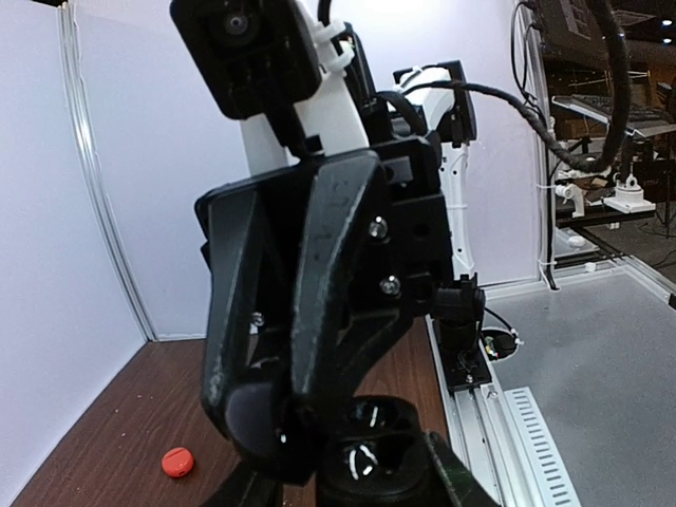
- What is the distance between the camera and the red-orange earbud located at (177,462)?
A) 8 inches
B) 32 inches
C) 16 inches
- C)
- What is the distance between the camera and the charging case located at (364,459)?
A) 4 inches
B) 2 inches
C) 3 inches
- C)
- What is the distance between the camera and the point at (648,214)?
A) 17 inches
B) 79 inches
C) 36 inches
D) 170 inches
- C)
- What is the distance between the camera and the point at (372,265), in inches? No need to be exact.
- 5 inches
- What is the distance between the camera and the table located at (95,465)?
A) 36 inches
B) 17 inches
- B)
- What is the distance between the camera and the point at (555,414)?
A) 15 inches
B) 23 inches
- A)
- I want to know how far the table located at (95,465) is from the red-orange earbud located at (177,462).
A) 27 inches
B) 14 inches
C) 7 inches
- C)
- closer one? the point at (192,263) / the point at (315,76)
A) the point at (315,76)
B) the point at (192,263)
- A)
